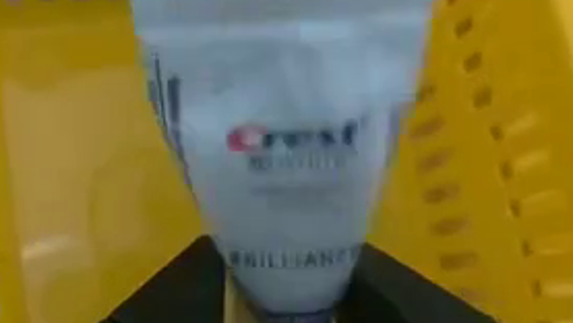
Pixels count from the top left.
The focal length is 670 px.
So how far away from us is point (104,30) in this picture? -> 14.8 centimetres.
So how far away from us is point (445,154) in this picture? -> 13.3 centimetres.
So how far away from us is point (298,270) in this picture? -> 9.2 centimetres.
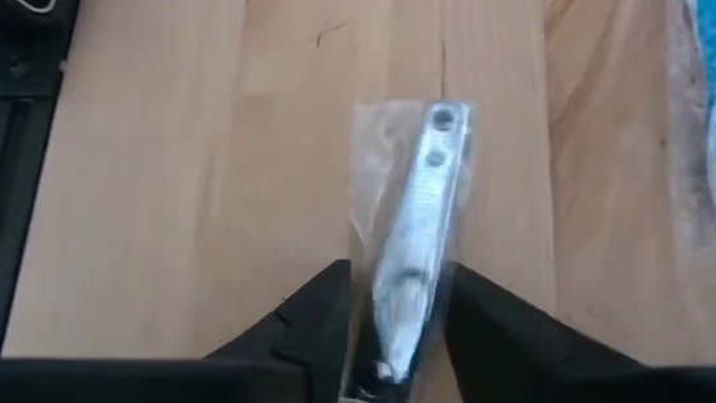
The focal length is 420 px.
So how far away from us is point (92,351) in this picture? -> 10.6 centimetres.
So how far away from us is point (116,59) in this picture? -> 12.3 centimetres.
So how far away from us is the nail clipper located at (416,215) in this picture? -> 9.7 centimetres.
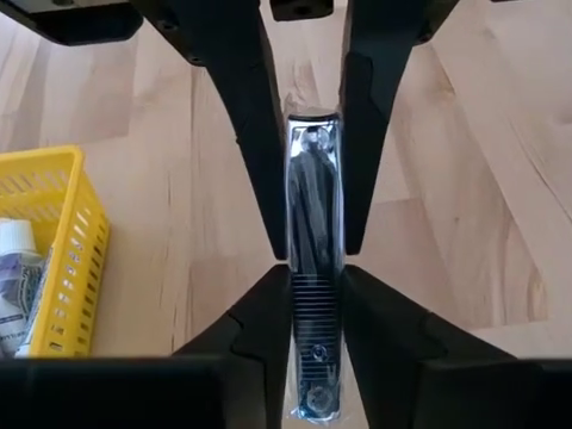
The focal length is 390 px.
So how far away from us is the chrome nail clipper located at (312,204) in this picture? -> 10.0 centimetres.
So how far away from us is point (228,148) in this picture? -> 26.0 centimetres.
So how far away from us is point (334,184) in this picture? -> 9.9 centimetres.
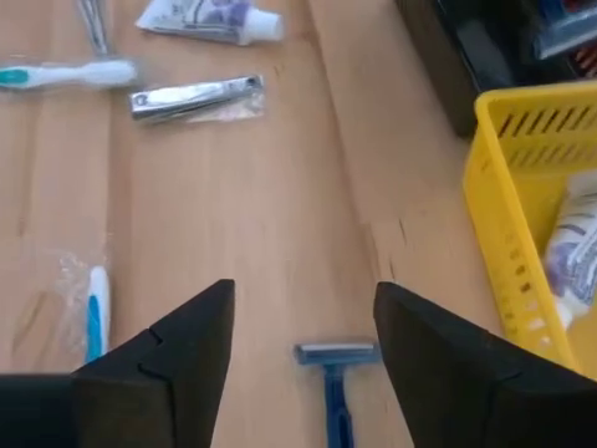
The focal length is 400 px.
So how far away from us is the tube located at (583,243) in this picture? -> 18.8 centimetres.
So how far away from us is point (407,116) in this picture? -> 24.5 centimetres.
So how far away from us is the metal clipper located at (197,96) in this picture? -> 23.8 centimetres.
